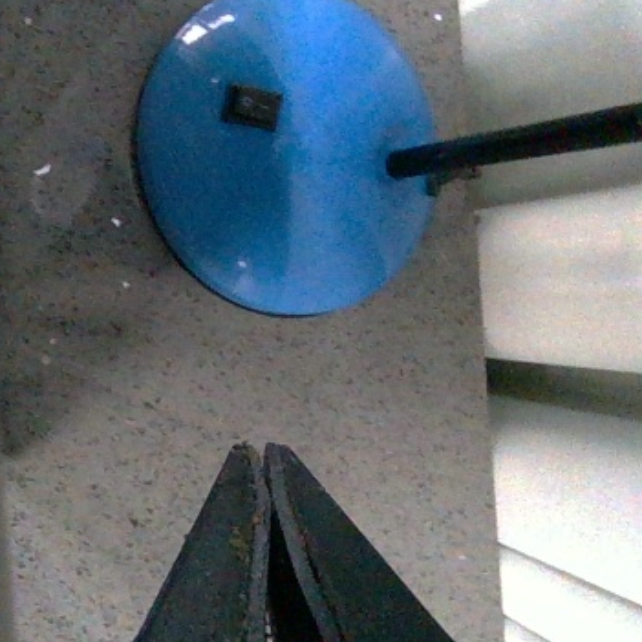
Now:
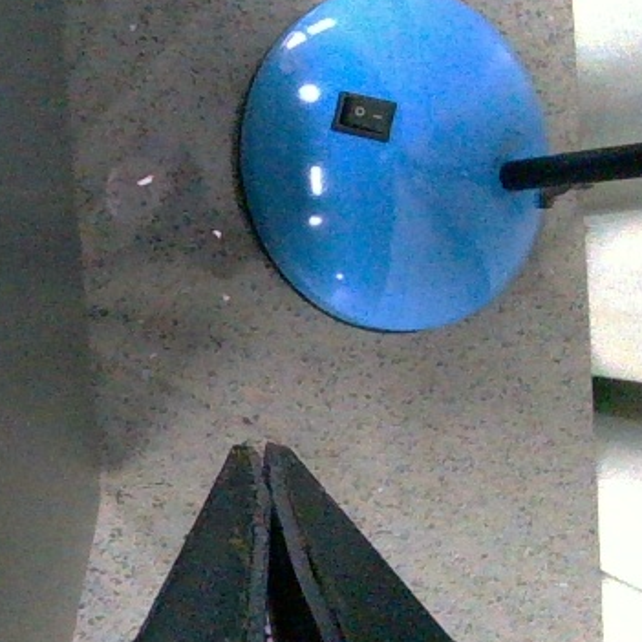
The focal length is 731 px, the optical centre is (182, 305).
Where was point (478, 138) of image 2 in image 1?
[365, 128]
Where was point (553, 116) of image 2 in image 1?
[441, 109]
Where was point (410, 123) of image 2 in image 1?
[301, 114]
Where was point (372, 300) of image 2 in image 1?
[271, 286]
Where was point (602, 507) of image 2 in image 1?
[497, 482]
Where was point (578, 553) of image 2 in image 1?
[476, 526]
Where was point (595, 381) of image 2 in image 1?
[488, 362]
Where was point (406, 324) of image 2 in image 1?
[303, 308]
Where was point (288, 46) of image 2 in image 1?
[183, 41]
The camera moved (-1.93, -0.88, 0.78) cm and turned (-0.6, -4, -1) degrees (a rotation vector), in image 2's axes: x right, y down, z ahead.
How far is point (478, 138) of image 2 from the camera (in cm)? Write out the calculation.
Match in image 1: (365, 128)
Lens distortion: small
With the camera's turn undone = (365, 128) rotated by (0.6, 4, 1) degrees = (424, 120)
Shift in x = 424 - 478 = -54 px
Pixels from centre = 424 - 182 = 242 px
Depth = (focal length × move right - pixels from centre × move ahead) / shift = (731 × (-1.93) - 242 × 0.78) / (-54) = (-1410.83 - 188.76) / (-54) = -1599.59 / (-54) = 29.6 cm
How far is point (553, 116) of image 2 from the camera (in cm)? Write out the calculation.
Match in image 1: (441, 109)
Lens distortion: small
With the camera's turn undone = (441, 109) rotated by (0.6, 4, 1) degrees = (504, 100)
Shift in x = 504 - 553 = -49 px
Pixels from centre = 504 - 182 = 322 px
Depth = (focal length × move right - pixels from centre × move ahead) / shift = (731 × (-1.93) - 322 × 0.78) / (-49) = (-1410.83 - 251.16) / (-49) = -1661.99 / (-49) = 33.9 cm
